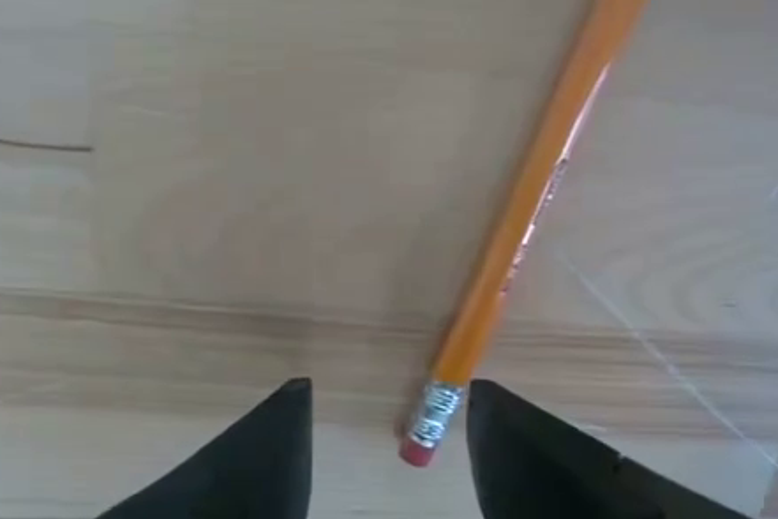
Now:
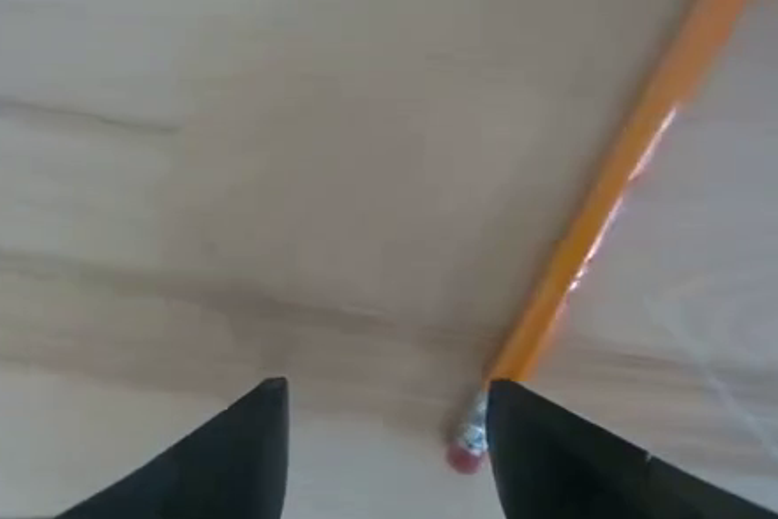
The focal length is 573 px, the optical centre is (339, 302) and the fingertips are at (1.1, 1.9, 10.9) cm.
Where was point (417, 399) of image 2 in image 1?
[368, 397]
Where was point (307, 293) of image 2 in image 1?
[251, 301]
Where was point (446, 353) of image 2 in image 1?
[392, 348]
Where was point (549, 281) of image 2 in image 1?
[488, 269]
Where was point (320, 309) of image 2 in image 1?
[264, 316]
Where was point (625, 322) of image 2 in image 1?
[564, 302]
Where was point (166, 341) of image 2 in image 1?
[121, 362]
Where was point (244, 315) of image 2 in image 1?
[192, 328]
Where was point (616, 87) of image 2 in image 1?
[535, 74]
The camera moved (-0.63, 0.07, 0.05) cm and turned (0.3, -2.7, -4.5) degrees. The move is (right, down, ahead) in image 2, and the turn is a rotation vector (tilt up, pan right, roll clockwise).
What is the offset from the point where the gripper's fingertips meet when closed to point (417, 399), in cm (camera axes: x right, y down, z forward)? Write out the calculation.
Same point in image 1: (368, 397)
Lens distortion: small
Without the rotation = (368, 397) rotated by (-0.3, 2.7, 4.5) degrees = (387, 403)
Parallax in x = 387 - 417 = -30 px
Pixels from centre = 387 - 339 = 48 px
Depth = (focal length · move right - pixels from centre · move ahead) / parallax = (573 · (-0.63) - 48 · 0.05) / (-30) = (-360.99 - 2.4) / (-30) = -363.39 / (-30) = 12.1 cm
Right of the camera = (x - centre x) · depth / focal length = (417 - 339) · 12.1 / 573 = 1.6 cm
Down from the camera = (y - centre y) · depth / focal length = (399 - 302) · 12.1 / 573 = 2.0 cm
From the fingertips = (right, down, depth) - fingertips = (1.6, 2.0, 12.1) - (1.1, 1.9, 10.9) = (0.5, 0.1, 1.2) cm
Would the fingertips close on that exact spot? maybe
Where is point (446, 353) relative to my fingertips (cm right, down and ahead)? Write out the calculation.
Same point in image 1: (392, 348)
Lens distortion: small
Without the rotation = (392, 348) rotated by (-0.3, 2.7, 4.5) degrees = (415, 356)
Parallax in x = 415 - 446 = -31 px
Pixels from centre = 415 - 339 = 76 px
Depth = (focal length · move right - pixels from centre · move ahead) / parallax = (573 · (-0.63) - 76 · 0.05) / (-31) = (-360.99 - 3.8) / (-31) = -364.79 / (-31) = 11.8 cm
Right of the camera = (x - centre x) · depth / focal length = (446 - 339) · 11.8 / 573 = 2.2 cm
Down from the camera = (y - centre y) · depth / focal length = (353 - 302) · 11.8 / 573 = 1.1 cm
From the fingertips = (right, down, depth) - fingertips = (2.2, 1.1, 11.8) - (1.1, 1.9, 10.9) = (1.1, -0.8, 0.9) cm
Would the fingertips close on that exact spot? maybe
